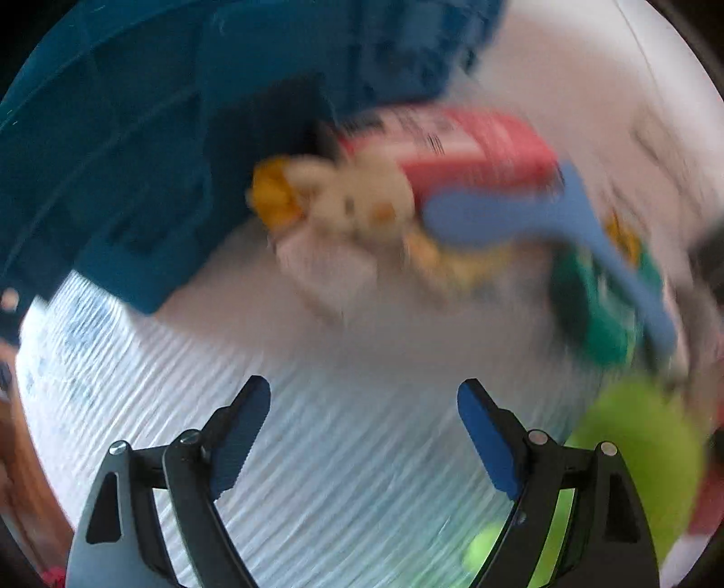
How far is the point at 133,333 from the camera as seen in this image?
0.147 metres

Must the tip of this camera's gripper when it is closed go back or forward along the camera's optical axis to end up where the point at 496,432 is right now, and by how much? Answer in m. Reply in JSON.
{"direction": "back", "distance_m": 0.057}

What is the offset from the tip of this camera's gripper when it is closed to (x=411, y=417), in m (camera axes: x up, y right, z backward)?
(-0.026, 0.027, -0.009)

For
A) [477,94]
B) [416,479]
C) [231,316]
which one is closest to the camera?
[416,479]

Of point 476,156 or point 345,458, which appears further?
point 476,156

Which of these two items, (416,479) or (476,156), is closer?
(416,479)

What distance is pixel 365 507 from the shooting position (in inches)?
4.58

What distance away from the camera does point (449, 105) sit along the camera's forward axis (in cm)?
32.3

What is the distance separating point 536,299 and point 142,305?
274mm

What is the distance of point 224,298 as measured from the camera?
16.4cm

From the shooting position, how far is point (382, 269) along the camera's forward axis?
179 mm

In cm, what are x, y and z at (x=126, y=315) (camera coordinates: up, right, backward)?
(-0.7, -17.5, -15.2)

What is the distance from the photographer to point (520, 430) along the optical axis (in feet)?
0.235

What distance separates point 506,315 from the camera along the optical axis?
6.72 inches

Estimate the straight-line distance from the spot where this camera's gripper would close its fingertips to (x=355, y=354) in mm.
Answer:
25

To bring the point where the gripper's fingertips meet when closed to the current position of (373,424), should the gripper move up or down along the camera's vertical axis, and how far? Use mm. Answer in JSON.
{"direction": "down", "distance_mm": 28}

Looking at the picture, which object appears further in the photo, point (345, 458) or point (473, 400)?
point (345, 458)

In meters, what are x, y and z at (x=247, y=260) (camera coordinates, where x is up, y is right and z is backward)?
(0.031, -0.078, -0.177)

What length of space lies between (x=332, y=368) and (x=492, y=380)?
9.6 centimetres

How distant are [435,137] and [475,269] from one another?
0.099 meters

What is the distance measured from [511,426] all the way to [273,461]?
4.53 inches

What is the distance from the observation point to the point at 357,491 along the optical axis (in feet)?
0.395

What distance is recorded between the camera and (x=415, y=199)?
18.6 cm

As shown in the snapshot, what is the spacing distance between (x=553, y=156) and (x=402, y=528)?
334 millimetres

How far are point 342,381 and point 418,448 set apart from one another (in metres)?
0.056

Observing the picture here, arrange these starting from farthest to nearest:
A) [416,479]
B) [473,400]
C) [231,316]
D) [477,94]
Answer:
[477,94], [231,316], [416,479], [473,400]

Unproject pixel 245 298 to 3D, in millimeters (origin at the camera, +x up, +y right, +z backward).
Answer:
(4, -73, -165)
